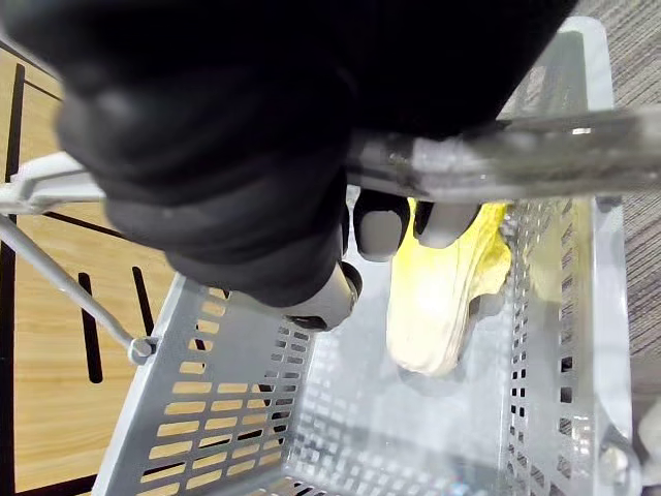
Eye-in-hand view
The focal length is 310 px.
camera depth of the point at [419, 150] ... 0.063 m
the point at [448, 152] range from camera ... 0.061 m
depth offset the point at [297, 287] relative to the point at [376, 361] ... -0.242 m
